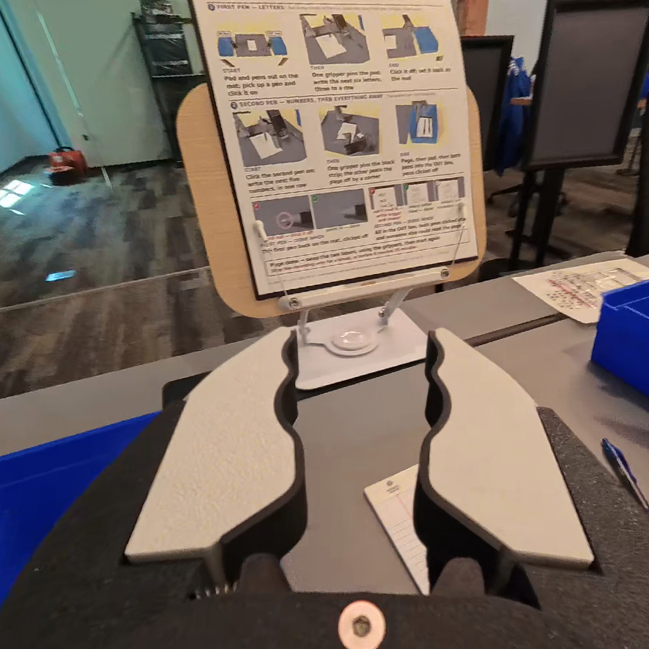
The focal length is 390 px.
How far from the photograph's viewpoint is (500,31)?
4278 millimetres

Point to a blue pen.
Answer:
[626, 476]

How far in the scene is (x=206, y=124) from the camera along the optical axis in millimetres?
420

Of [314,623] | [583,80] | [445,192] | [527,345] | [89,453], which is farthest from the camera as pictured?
[583,80]

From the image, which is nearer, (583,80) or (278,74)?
(278,74)

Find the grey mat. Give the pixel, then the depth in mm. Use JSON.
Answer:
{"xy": [343, 459], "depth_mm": 419}

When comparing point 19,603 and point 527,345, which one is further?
point 527,345

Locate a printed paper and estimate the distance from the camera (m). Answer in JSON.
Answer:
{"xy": [579, 289], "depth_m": 0.689}

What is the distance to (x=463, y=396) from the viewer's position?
0.091 metres

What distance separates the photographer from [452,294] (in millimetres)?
714

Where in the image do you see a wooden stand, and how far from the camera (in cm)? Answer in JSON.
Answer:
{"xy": [210, 183], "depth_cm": 42.9}

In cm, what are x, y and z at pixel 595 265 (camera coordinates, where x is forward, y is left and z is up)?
(76.4, -56.8, 12.1)

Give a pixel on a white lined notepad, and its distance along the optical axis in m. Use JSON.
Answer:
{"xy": [396, 524], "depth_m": 0.341}

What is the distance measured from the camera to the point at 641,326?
0.425 metres

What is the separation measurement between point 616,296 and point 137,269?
3056 millimetres

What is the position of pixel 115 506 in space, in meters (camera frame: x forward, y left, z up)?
(0.069, 0.036, -0.032)

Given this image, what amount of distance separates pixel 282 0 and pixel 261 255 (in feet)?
0.839

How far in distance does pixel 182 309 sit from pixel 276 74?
6.902 feet

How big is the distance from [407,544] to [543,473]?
1.002 ft

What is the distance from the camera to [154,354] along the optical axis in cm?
199.3

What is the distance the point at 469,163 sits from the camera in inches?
18.89

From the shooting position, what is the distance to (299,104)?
17.01 inches
